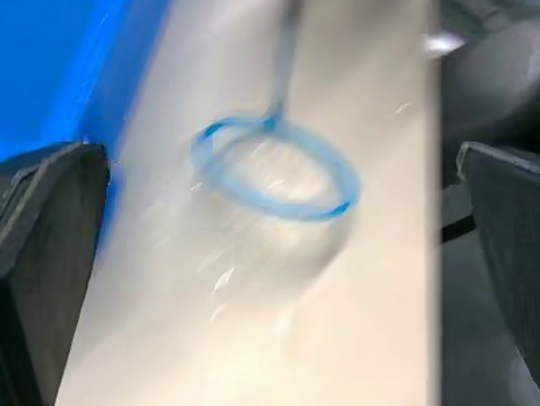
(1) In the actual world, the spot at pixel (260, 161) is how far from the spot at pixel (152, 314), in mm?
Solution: 83
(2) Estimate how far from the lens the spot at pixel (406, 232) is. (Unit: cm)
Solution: 23.3
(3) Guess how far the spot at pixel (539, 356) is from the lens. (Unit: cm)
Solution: 8.0
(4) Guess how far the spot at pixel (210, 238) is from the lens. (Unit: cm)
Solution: 22.1
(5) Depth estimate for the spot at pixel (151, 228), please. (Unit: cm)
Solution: 22.1
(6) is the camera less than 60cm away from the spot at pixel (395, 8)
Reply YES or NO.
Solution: YES
